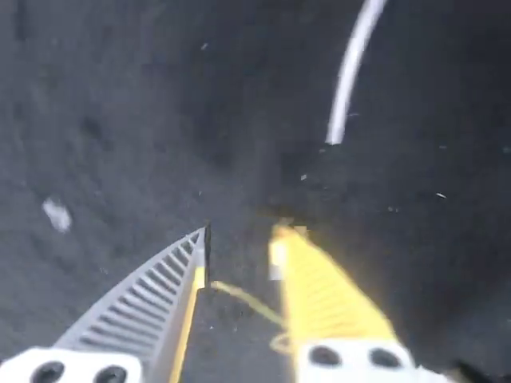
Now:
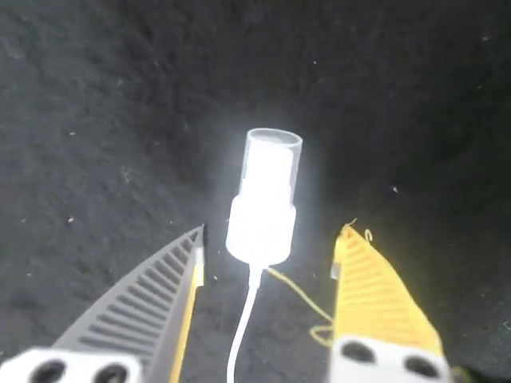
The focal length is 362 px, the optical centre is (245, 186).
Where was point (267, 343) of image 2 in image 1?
hidden
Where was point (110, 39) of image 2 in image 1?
out of view
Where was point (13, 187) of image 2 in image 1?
out of view
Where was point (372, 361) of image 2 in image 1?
on the gripper
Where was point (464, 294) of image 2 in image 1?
[500, 273]
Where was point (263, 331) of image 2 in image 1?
hidden
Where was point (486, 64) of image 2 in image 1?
out of view
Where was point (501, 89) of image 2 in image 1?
out of view
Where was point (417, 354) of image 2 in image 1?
on the gripper
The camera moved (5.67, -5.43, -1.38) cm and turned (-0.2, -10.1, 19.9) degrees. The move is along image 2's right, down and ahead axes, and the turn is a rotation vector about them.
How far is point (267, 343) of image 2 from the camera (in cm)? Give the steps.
In image 1: hidden, so can't triangulate
Estimated depth ≈ 16.8 cm
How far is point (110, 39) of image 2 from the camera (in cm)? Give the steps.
In image 1: out of view, so can't triangulate
Estimated depth ≈ 11.2 cm
